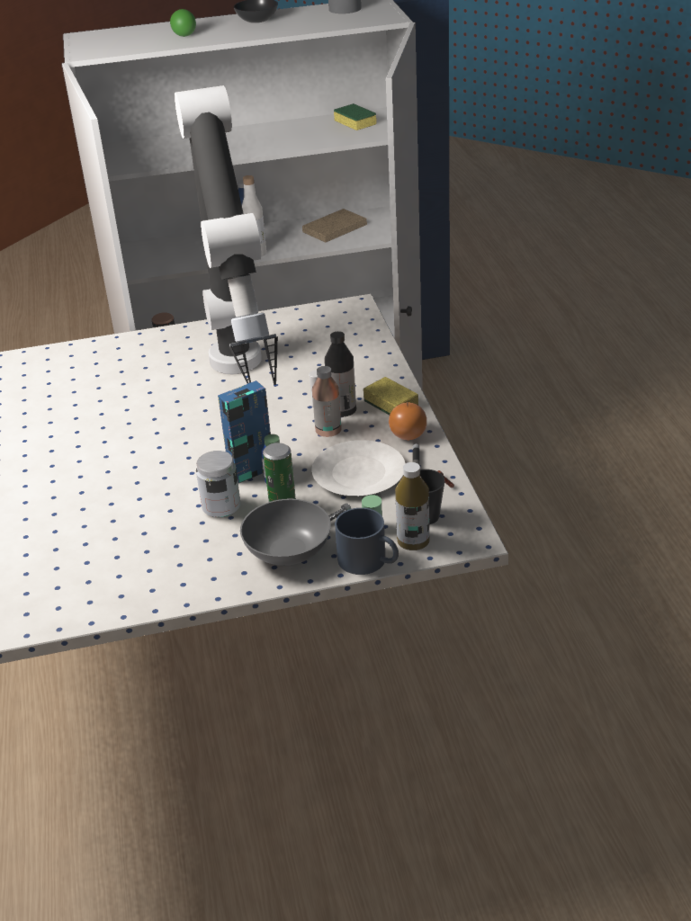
Question: At what distance from the camera does the jar @ 218,484 appear? Roughly is fine. Spell it out.
Answer: seven feet

Question: I want to know how far the box @ 245,427 is from the camera. Roughly is fine. Spell it out.
Answer: eight feet

Question: What's farther from the viewpoint: the surface at 583,585 or the bottle @ 342,372?
Answer: the surface at 583,585

Question: Depth of the surface at 199,433 from the viewer? Roughly is fine. Spell it out.
Answer: eight feet

Question: The surface at 313,105 further away than the surface at 210,156? (Y/N)
Answer: Y

Question: How far are the box @ 245,427 and the bottle @ 342,372 from each other? Roughly is fine. Spell it out.
Answer: one foot

Question: distance from the surface at 344,460 to the jar @ 218,484? Roughly is fine. Spell it out.
Answer: one foot

Question: the depth at the surface at 344,460? Roughly is fine. Spell it out.
Answer: eight feet

